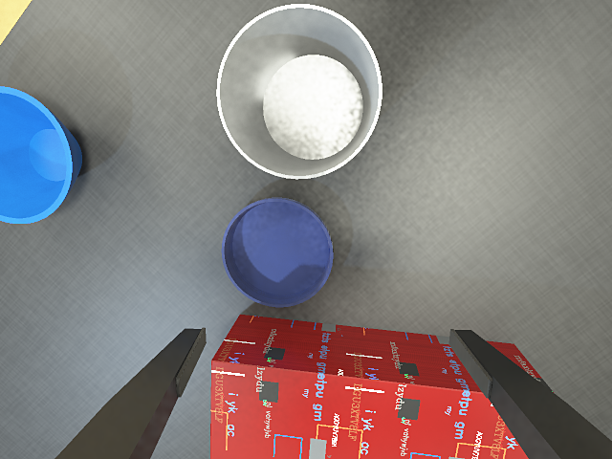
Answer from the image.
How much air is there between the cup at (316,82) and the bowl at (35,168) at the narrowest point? 0.141 metres
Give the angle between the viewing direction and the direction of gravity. 14°
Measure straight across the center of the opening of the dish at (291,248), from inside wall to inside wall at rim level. 0.093 metres
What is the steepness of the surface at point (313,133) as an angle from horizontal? 0°
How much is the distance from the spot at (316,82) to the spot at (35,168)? 0.270 metres
